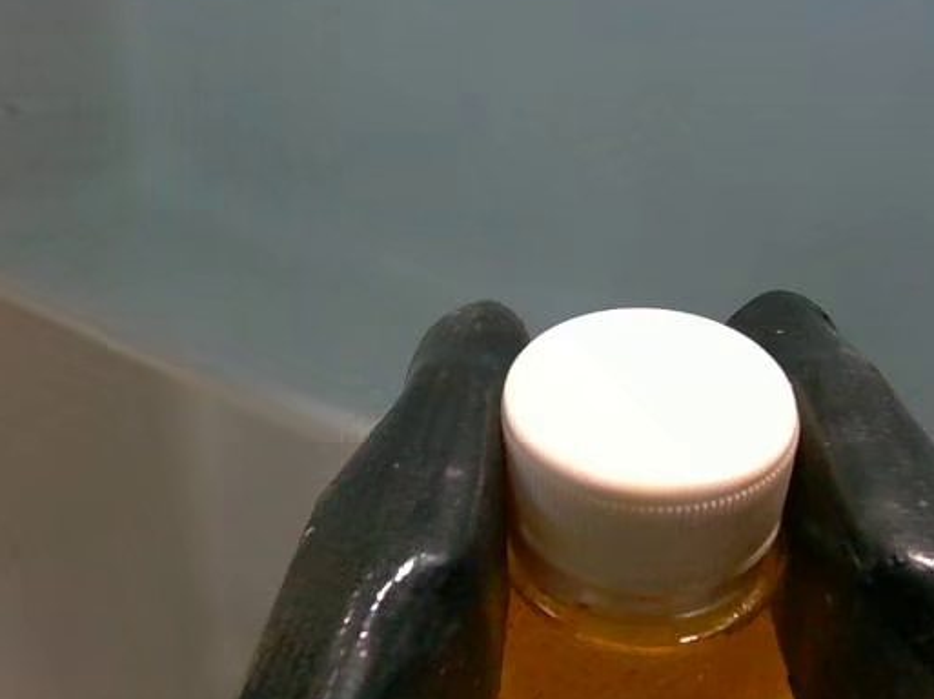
> Can you estimate how wide the white cap actually is? Use millimeters. Digits only.
26
> If I'm looking through this camera, how far away is the white cap? Use millimeters. Digits only.
65
